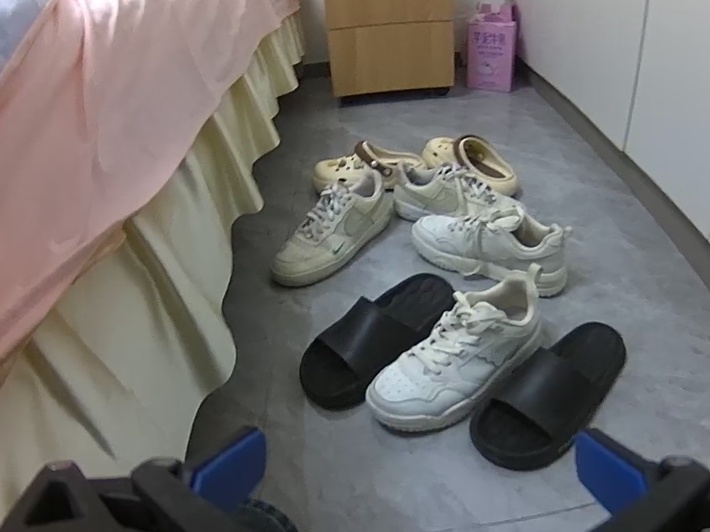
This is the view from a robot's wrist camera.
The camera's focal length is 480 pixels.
Q1. I'm trying to figure out if the pink cover at pixel (118, 76) or the white sneaker at pixel (491, 330) is closer to the camera. Which? Answer in a sentence.
A1. In this photo, of the pink cover at pixel (118, 76) and the white sneaker at pixel (491, 330), the one closer to the camera is the pink cover.

Q2. Jaw opening for the white sneaker at pixel (491, 330)? Use cm. Roughly is fine. Answer in a sentence.
A2. The width across the white sneaker at pixel (491, 330) works out to 11 cm.

Q3. Next: overall length of the white sneaker at pixel (491, 330). Use cm. Roughly is fine. Answer in a sentence.
A3. Measured end to end, the white sneaker at pixel (491, 330) is approximately 28 cm.

